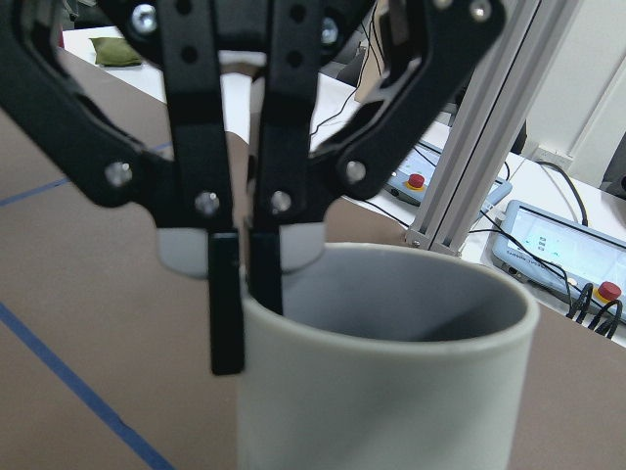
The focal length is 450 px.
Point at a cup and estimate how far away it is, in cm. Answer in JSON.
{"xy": [389, 366], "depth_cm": 10.4}
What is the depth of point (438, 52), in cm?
11.1
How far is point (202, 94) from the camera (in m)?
0.105
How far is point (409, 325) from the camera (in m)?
0.175
